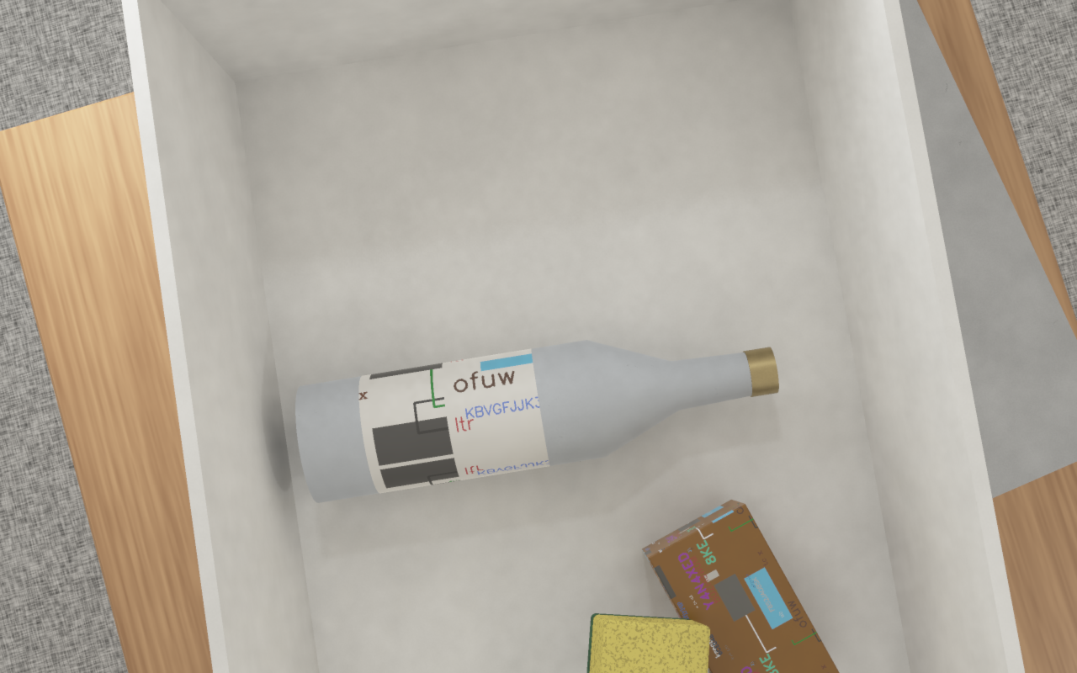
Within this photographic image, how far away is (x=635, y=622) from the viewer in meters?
0.772

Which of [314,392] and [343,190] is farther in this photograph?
[343,190]

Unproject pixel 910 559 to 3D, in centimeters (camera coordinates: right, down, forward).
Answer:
(23.0, 13.8, 82.9)

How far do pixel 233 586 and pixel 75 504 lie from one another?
35.30 inches

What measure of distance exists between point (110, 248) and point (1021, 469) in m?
0.631

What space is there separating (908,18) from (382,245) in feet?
1.283

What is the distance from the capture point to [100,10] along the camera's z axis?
5.160 feet

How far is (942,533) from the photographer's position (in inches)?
29.37

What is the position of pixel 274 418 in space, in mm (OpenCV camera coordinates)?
(-172, 54, 876)

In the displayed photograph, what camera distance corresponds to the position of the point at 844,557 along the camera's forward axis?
0.886m

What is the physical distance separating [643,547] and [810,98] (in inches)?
12.62

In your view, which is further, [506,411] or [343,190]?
[343,190]

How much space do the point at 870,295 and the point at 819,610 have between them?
21.5 cm

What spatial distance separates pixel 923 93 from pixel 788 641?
38.0 centimetres

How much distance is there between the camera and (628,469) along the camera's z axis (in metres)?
0.894

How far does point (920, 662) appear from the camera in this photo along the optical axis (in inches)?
33.39

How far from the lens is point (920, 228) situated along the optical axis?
0.695m

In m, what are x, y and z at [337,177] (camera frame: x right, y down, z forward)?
(-0.137, -0.108, 0.915)

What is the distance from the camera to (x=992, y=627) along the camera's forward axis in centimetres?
68.1

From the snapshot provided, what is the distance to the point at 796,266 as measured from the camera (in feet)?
2.963
